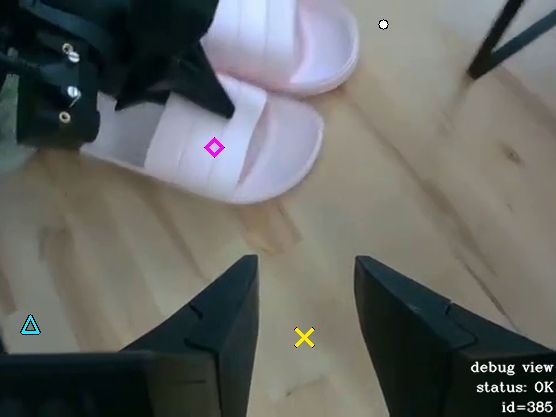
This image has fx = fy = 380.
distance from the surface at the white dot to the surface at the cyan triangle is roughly 42.1 centimetres
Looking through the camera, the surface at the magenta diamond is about 28.6 centimetres away.
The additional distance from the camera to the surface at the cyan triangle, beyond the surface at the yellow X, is 4.6 centimetres.
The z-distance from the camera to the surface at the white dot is 34.3 centimetres.
